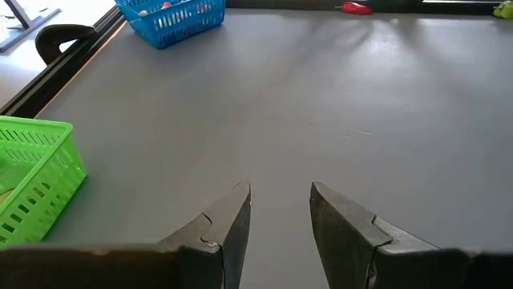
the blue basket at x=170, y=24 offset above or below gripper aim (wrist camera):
9 centimetres up
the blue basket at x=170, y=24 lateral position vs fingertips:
14 centimetres left
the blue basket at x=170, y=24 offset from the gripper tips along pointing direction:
32 centimetres
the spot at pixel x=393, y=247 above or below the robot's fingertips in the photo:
below
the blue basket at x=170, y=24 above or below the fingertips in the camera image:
above
